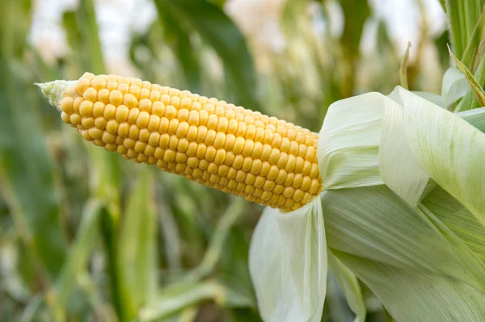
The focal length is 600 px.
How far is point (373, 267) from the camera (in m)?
0.361
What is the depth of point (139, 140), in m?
0.337
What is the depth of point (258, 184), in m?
0.361
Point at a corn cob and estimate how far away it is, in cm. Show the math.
Pixel: (193, 138)
Edge pixels: (40, 87), (319, 179)
Apparent size = sqrt((319 - 40)^2 + (179 - 87)^2) = 294 px
Real size: about 17.0 cm
Depth = focal length * real size / apparent size = 600 * 17.0 / 294 = 34.7 cm
